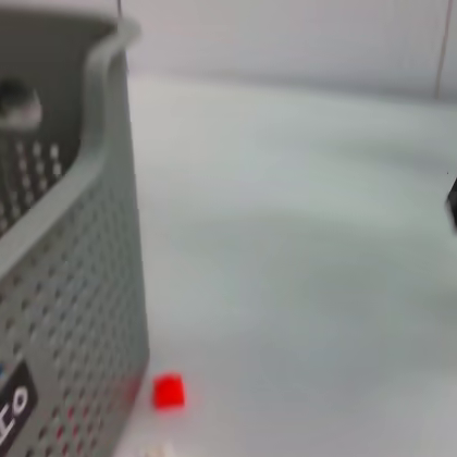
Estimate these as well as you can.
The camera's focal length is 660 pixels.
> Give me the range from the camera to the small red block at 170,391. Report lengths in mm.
About 363 mm.
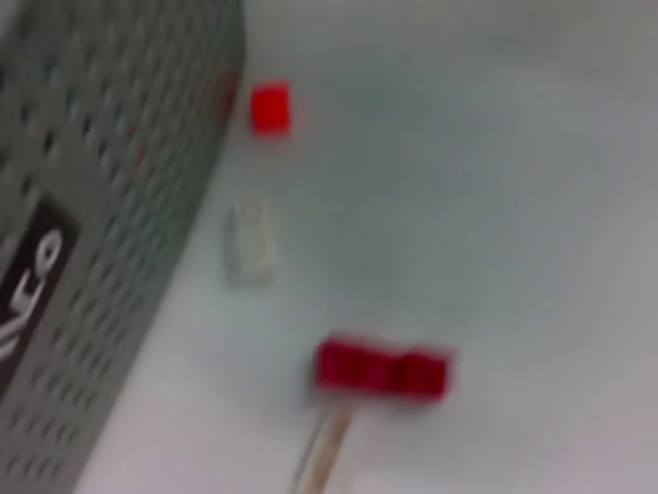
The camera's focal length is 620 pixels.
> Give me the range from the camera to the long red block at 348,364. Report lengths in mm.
About 245 mm.
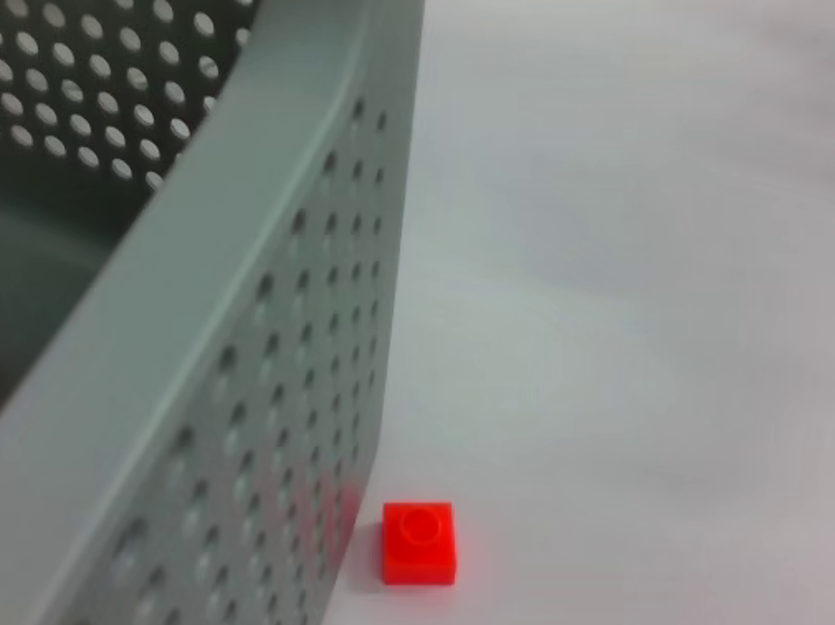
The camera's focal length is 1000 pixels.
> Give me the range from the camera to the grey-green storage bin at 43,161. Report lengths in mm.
About 273 mm.
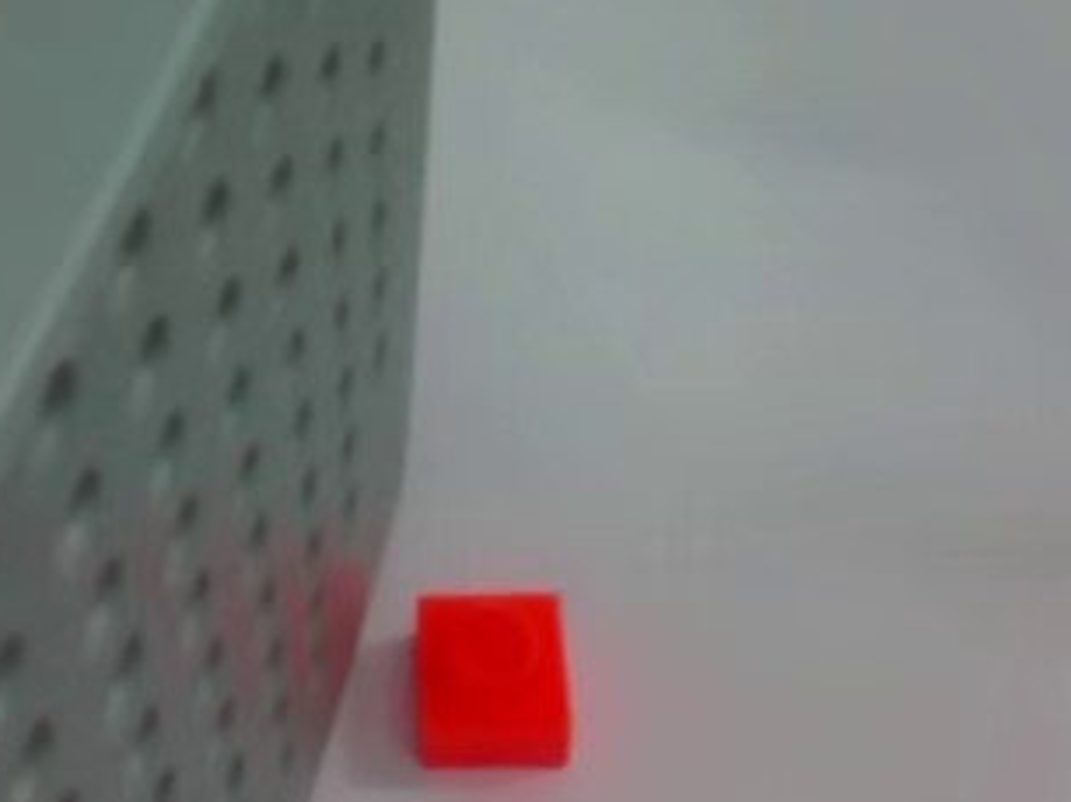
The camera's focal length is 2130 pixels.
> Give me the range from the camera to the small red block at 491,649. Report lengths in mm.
About 227 mm.
